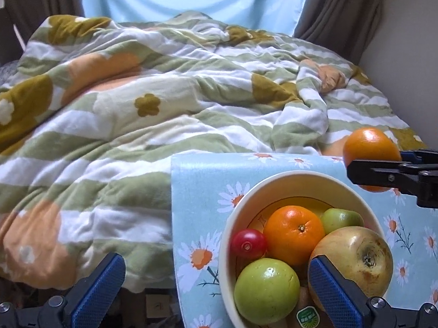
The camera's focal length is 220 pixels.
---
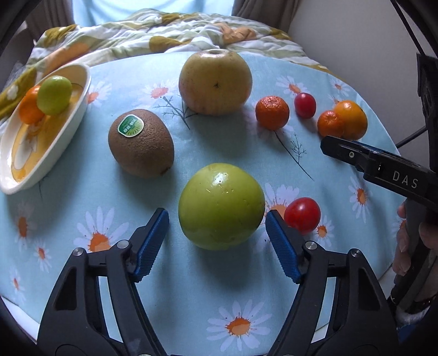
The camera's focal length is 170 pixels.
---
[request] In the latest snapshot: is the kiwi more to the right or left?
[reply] left
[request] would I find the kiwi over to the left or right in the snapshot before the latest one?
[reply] right
